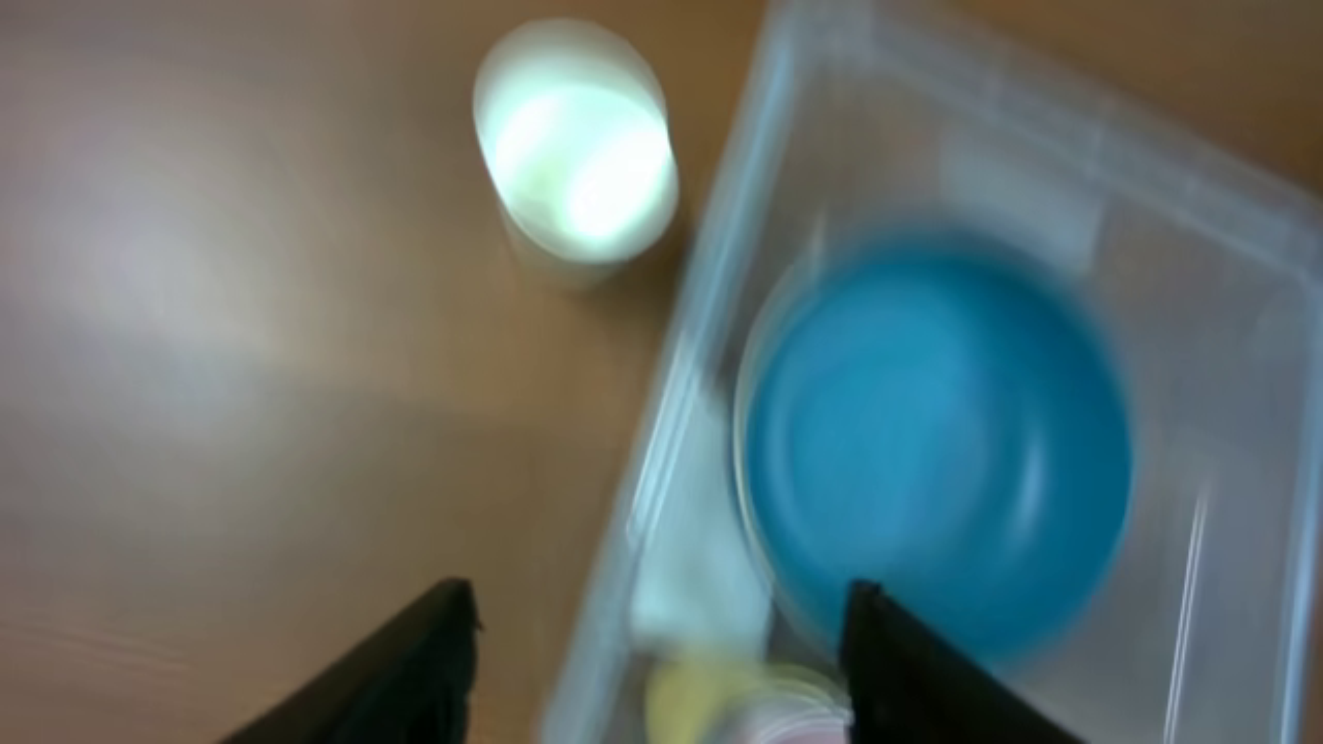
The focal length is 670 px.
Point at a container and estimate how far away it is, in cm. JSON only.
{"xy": [906, 116], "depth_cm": 40.4}
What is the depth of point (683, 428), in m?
0.346
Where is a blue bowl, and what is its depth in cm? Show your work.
Location: (935, 432)
Endpoints: (738, 423), (1131, 462)
Apparent span = √((1131 - 738)² + (462 - 423)²) = 395 px
Actual span ≈ 19.6 cm
Depth = focal length × actual span / apparent span = 670 × 19.6 / 395 = 33.2 cm
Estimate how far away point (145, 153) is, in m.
0.306
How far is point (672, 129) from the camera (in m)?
0.369
